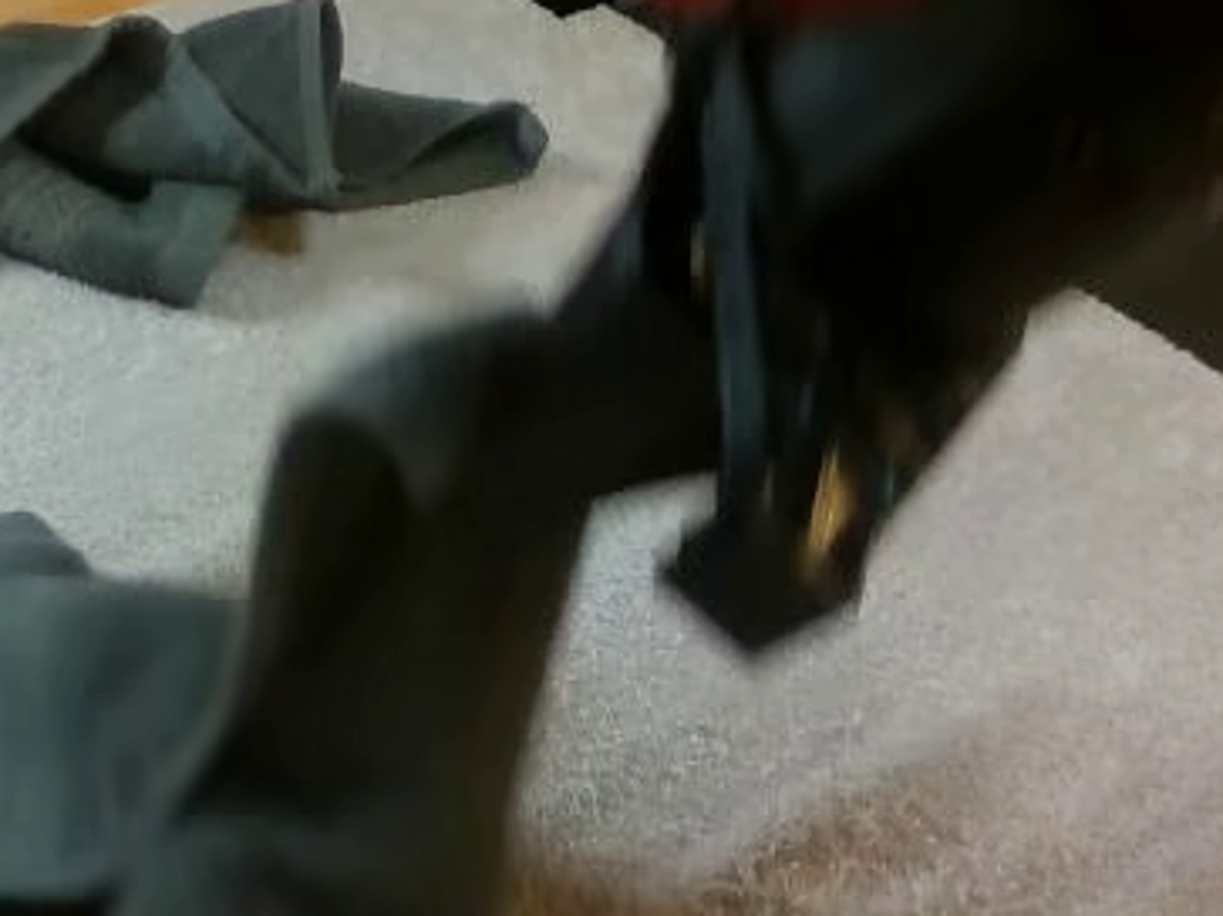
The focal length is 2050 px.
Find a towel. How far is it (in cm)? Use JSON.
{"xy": [102, 156], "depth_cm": 66.3}
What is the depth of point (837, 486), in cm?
28.2
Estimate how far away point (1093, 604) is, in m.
0.597
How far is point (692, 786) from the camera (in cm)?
51.9
